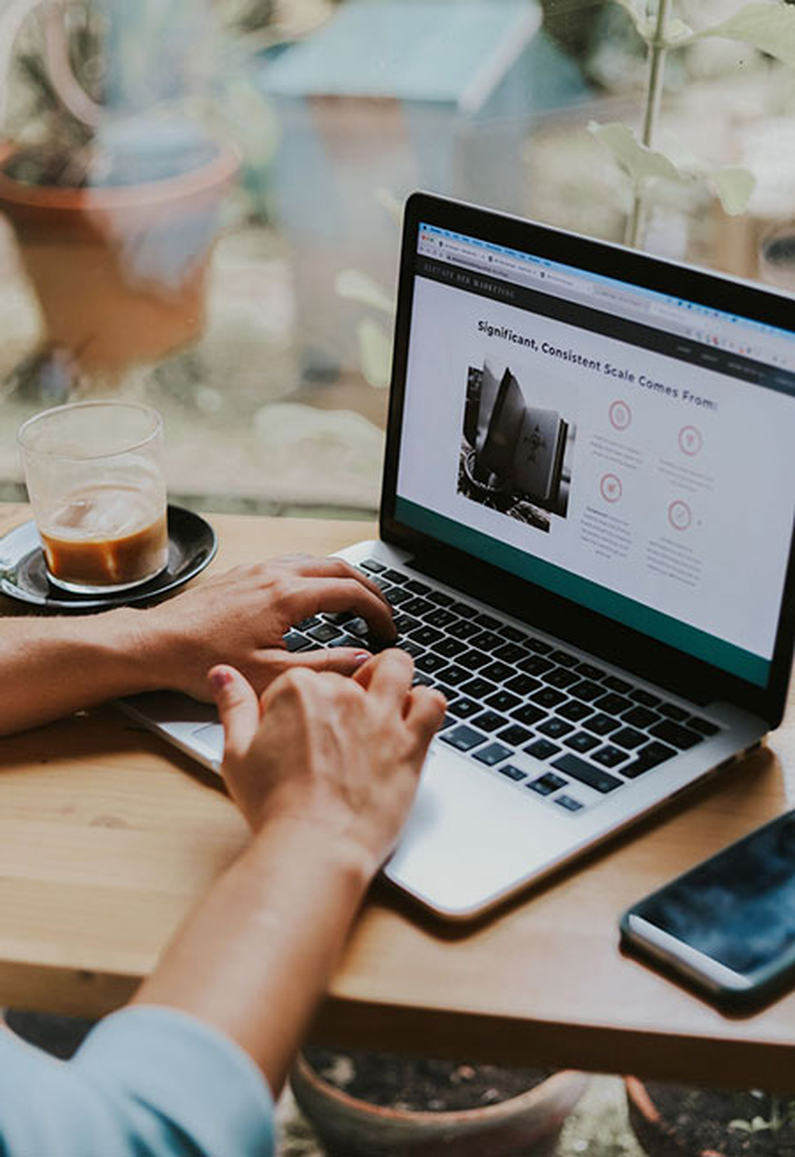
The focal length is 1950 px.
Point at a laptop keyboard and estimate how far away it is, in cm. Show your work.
Pixel: (518, 696)
Endpoints: (317, 615), (659, 763)
Apparent size = sqrt((659 - 317)**2 + (763 - 615)**2) = 373 px
Real size ~ 19.2 cm
Distance from the camera = focal length * real size / apparent size = 1950 * 19.2 / 373 = 100.4 cm
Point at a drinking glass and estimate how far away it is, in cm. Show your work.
Pixel: (98, 493)
Endpoints: (83, 401), (110, 592)
Apparent size = sqrt((110 - 83)**2 + (592 - 401)**2) = 193 px
Real size ~ 11.1 cm
Distance from the camera = focal length * real size / apparent size = 1950 * 11.1 / 193 = 112.2 cm
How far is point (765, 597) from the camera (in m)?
0.959
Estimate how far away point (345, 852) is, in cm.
86.9
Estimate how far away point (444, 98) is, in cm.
128.0
